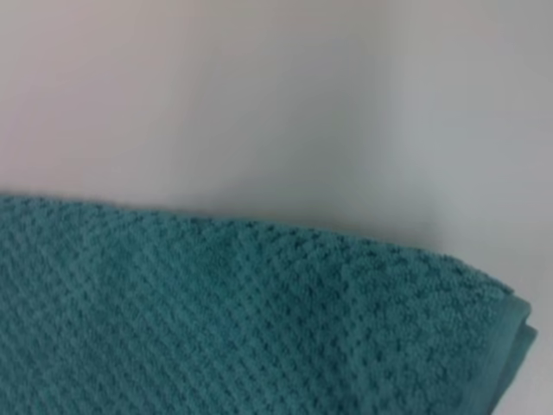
[request] does the surface at (119, 99) exceed 20 inches in distance from the camera
Reply YES or NO.
[reply] NO
[request] what depth is the surface at (156, 170) at
Report lengths in inches.
[reply] 11.2 inches
[request] Distance, the surface at (153, 106) to the surface at (156, 170) (inches)?
[reply] 1.4 inches
[request] From this vantage point, how far off is the surface at (174, 200) (inches)?
[reply] 11.3 inches
[request] From this vantage point, how far off is the surface at (164, 131) (inches)?
[reply] 11.2 inches
